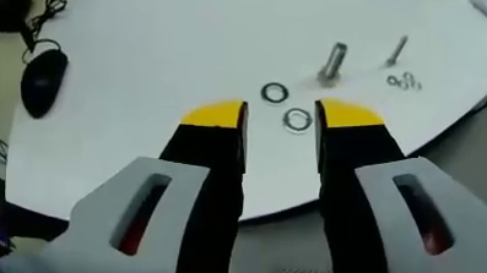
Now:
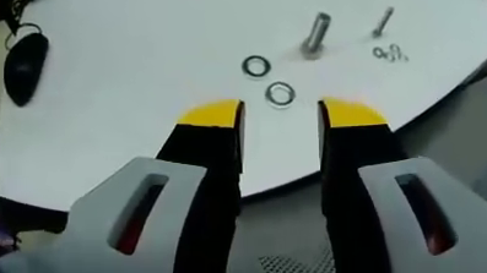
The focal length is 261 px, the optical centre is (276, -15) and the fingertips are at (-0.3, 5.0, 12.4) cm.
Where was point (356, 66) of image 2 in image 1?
[371, 94]
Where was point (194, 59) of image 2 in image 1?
[213, 83]
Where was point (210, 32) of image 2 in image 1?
[229, 58]
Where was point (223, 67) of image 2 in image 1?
[241, 90]
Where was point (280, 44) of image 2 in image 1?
[298, 72]
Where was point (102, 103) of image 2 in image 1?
[119, 120]
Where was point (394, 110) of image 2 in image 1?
[406, 136]
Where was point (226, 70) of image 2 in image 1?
[243, 92]
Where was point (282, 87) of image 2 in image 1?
[299, 113]
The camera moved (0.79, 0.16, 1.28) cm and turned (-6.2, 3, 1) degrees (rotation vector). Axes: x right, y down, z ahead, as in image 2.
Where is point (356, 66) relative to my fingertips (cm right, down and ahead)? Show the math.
Same point in image 1: (371, 94)
Lens distortion: too large to triangulate
Depth by eye: about 34.1 cm
Right of the camera: about 11.2 cm
Down from the camera: about 11.3 cm
From the fingertips = (right, down, depth) - fingertips = (11.2, 11.3, 34.1) - (-0.3, 5.0, 12.4) = (11.5, 6.3, 21.7) cm
Between the fingers? no
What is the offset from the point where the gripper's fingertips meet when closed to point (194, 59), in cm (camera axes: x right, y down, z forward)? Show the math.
Same point in image 1: (213, 83)
Lens distortion: small
With the camera's turn undone = (213, 83) rotated by (6.2, -3, -1) degrees = (202, 54)
Parallax in x = 202 - 194 = 8 px, too small to triangulate
Depth by eye: about 30.9 cm
Right of the camera: about -10.4 cm
Down from the camera: about 9.3 cm
From the fingertips = (right, down, depth) - fingertips = (-10.4, 9.3, 30.9) - (-0.3, 5.0, 12.4) = (-10.1, 4.3, 18.5) cm
Between the fingers? no
